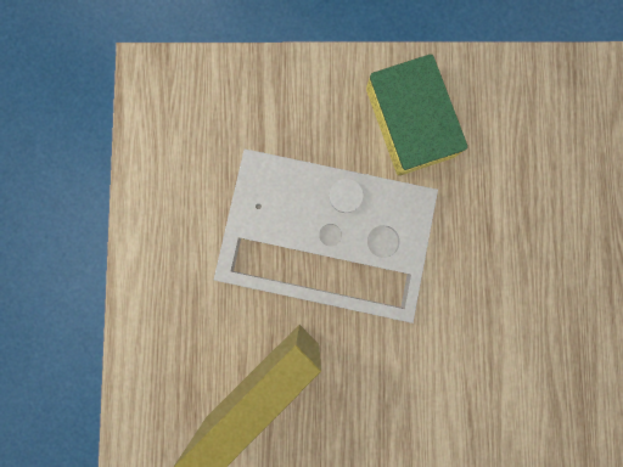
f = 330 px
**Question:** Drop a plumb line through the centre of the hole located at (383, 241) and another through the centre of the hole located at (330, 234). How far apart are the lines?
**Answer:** 0.050 meters

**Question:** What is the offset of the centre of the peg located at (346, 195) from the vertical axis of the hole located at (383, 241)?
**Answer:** 0.055 meters

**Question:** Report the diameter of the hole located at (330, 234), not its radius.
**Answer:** 0.021 meters

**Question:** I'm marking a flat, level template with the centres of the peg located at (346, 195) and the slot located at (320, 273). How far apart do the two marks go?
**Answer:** 0.075 meters

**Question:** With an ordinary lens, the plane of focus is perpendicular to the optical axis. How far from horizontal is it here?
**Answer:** 4°

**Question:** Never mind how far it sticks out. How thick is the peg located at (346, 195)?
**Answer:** 0.031 meters

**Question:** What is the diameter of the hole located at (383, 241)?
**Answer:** 0.030 meters

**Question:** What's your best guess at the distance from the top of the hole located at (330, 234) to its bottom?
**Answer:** 0.006 meters

